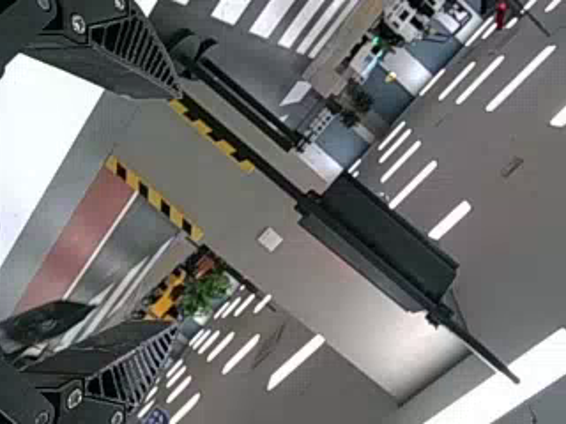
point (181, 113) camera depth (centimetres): 228
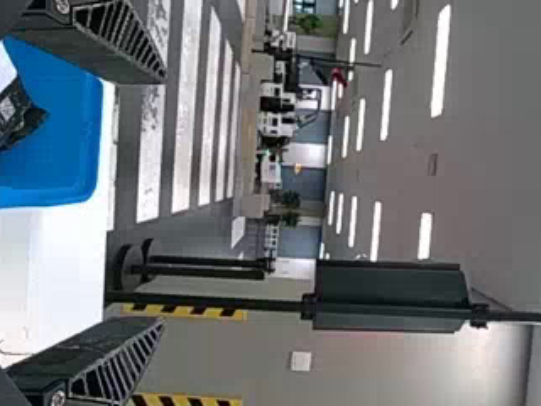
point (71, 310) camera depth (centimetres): 46
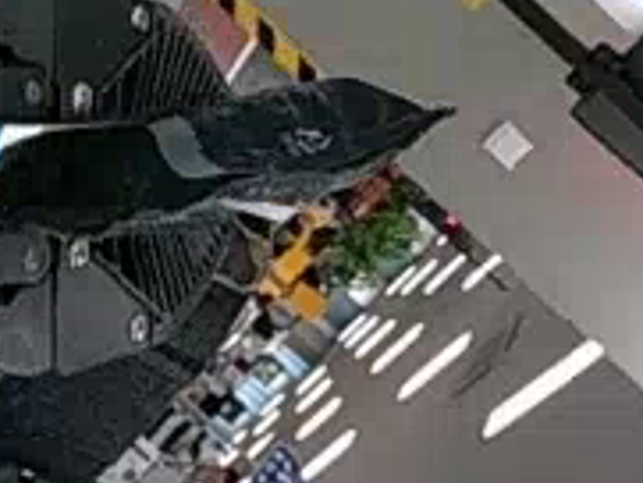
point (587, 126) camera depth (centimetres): 159
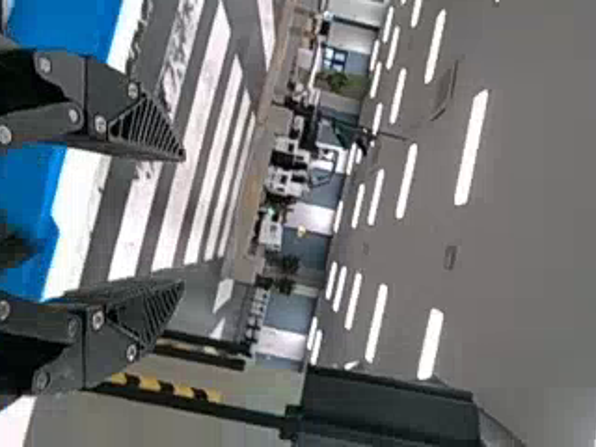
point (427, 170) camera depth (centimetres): 549
